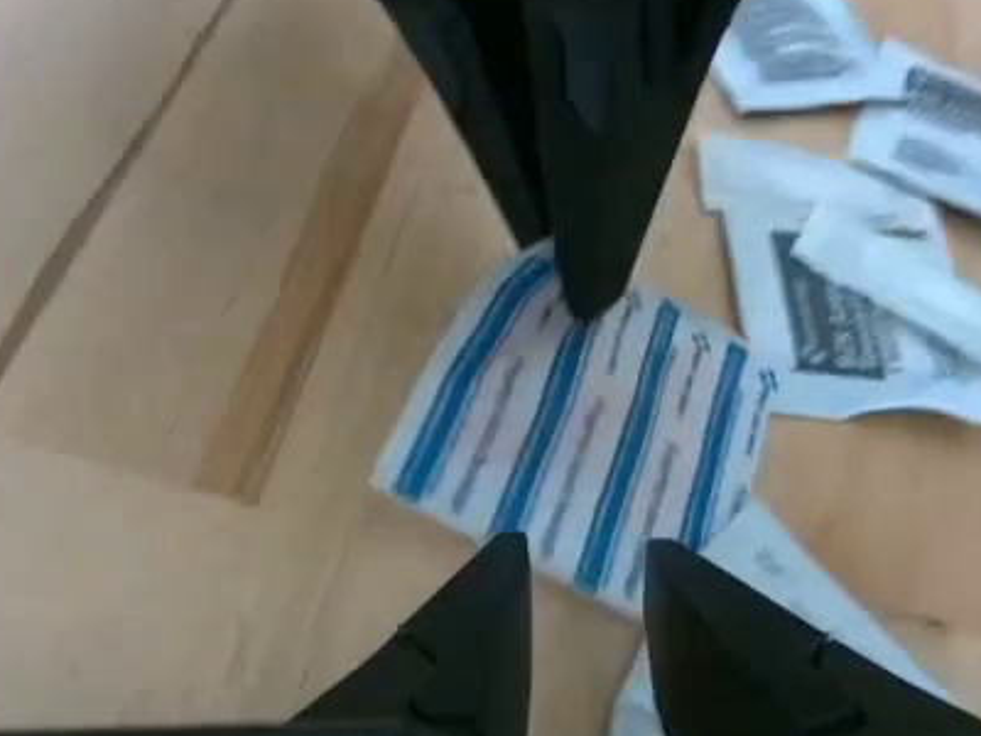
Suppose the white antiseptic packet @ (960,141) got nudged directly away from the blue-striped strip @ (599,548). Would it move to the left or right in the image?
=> right
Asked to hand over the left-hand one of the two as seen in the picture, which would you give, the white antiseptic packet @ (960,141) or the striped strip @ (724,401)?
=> the striped strip
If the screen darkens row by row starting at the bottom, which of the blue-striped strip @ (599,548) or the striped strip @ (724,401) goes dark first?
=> the blue-striped strip
